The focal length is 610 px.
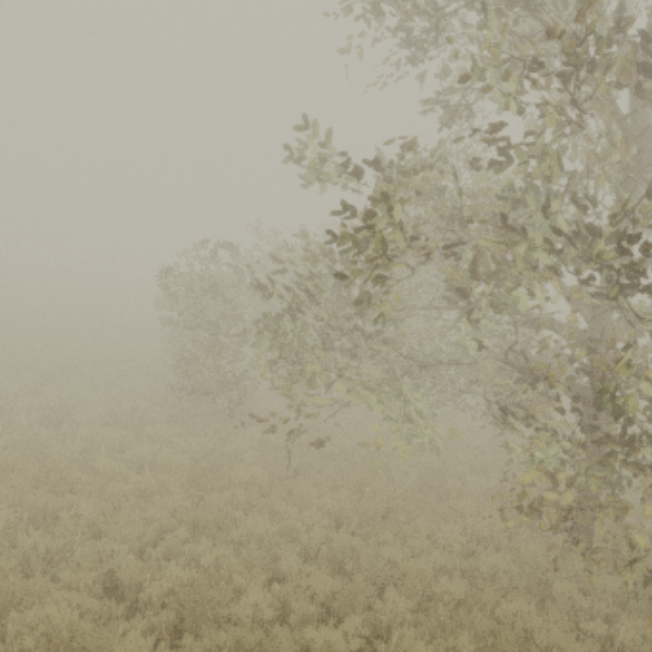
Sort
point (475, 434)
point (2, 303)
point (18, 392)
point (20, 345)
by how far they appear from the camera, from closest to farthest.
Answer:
point (18, 392) < point (475, 434) < point (20, 345) < point (2, 303)

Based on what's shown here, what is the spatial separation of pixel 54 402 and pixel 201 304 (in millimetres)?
3837

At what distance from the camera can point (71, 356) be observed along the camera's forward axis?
1980 centimetres

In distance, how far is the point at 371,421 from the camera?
17.5 meters

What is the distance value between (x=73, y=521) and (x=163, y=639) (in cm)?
286

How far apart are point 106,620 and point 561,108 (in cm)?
758

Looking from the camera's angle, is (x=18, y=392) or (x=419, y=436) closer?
(x=419, y=436)

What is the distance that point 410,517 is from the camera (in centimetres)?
1129

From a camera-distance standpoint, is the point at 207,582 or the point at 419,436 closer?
the point at 207,582

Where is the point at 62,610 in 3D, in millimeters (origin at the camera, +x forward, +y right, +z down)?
(6763, -2727, 3001)

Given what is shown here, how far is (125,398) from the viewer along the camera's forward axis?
54.3ft

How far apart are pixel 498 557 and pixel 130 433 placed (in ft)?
25.7

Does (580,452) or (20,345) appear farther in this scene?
(20,345)

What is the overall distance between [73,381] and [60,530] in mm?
9745

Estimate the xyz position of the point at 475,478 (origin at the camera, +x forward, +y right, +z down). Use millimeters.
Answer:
(12963, 3274, 3320)

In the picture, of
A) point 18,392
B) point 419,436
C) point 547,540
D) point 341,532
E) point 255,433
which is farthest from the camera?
point 18,392

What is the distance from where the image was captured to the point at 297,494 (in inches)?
451

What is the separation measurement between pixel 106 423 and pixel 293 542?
6483 mm

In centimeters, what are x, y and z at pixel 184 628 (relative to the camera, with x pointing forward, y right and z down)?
(753, -164, 362)

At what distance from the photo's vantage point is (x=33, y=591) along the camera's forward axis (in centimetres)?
768

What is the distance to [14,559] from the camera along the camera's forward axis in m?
8.39

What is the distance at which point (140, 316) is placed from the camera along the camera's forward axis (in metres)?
31.5

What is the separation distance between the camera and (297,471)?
13583mm
